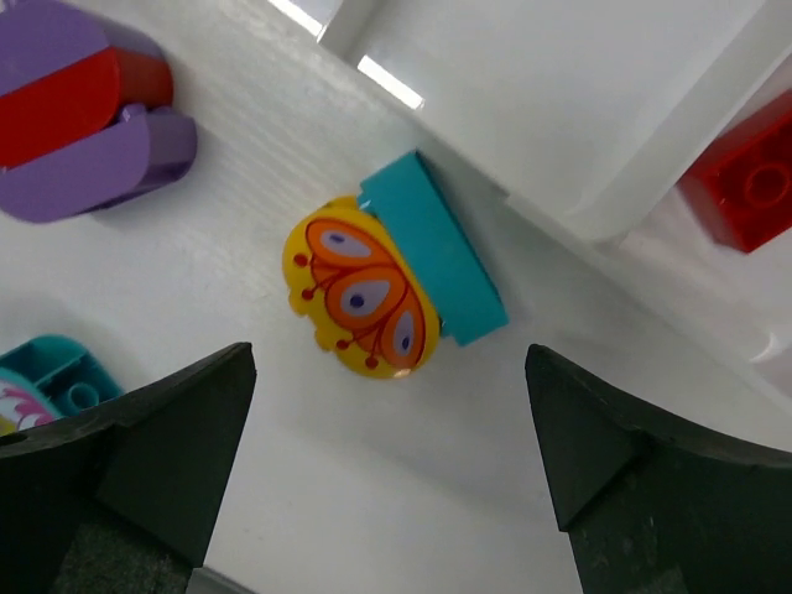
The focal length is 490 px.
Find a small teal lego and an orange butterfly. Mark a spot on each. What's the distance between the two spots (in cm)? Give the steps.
Small teal lego: pixel (400, 194), depth ≈ 14.8 cm
Orange butterfly: pixel (350, 279), depth ≈ 15.7 cm
Gap in the image plane ≈ 3.0 cm
Depth gap = 15.7 − 14.8 = 0.9 cm
Total distance = √(gap in the image plane² + depth gap²) = √(3.0² + 0.9²) = 3.1 cm
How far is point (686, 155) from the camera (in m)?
0.137
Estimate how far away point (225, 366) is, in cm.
12.7
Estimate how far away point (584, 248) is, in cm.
17.4
